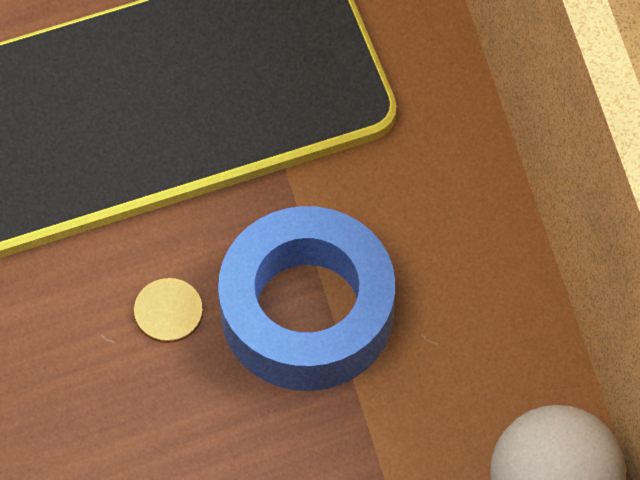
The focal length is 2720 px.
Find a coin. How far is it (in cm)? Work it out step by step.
Location: (168, 310)
Edge pixels: (134, 310), (202, 310)
Apparent size = 202 - 134 = 68 px
Actual size ~ 2.1 cm
Distance from the camera = focal length * actual size / apparent size = 2720 * 2.1 / 68 = 84.0 cm
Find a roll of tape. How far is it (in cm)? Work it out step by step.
Location: (300, 247)
Edge pixels: (306, 206), (306, 390)
Apparent size = 390 - 206 = 184 px
Actual size ~ 5.7 cm
Distance from the camera = focal length * actual size / apparent size = 2720 * 5.7 / 184 = 84.3 cm
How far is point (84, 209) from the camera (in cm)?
85.1
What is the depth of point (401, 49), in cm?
88.6
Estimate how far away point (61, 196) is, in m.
0.853
